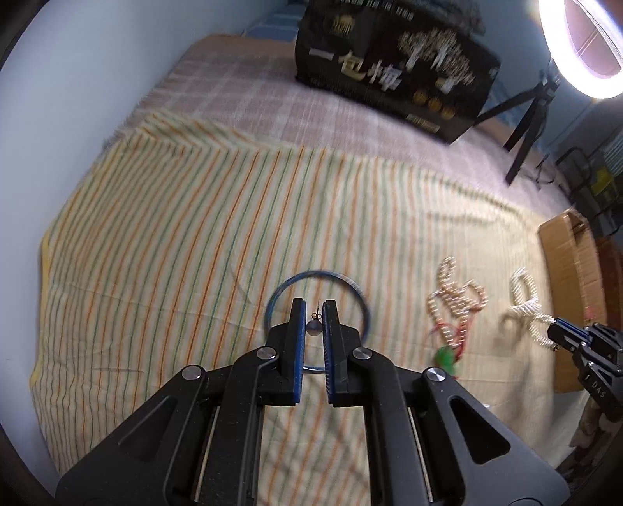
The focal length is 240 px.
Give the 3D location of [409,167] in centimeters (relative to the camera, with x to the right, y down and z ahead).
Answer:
(10.2, -8.2, 22.6)

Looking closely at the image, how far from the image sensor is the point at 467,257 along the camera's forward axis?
7.84 inches

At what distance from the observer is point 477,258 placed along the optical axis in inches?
7.91

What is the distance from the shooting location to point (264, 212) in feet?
0.58

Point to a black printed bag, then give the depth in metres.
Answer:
(393, 74), 0.214 metres

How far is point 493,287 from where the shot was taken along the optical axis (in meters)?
0.19

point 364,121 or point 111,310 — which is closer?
point 111,310

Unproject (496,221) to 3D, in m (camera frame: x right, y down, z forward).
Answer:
(0.222, -0.030, 0.226)

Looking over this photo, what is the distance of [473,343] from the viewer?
0.551 ft

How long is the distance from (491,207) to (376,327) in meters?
0.21

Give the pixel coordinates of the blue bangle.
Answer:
(316, 278)

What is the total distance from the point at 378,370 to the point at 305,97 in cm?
28.0

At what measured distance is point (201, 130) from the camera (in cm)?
19.4

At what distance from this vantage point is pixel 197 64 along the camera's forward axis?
250mm

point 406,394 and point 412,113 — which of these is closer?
point 406,394

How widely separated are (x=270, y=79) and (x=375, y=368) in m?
0.32

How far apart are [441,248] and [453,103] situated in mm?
182

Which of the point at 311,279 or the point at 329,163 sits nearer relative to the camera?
the point at 311,279

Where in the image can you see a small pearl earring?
(312, 326)

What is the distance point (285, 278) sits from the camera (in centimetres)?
16.3
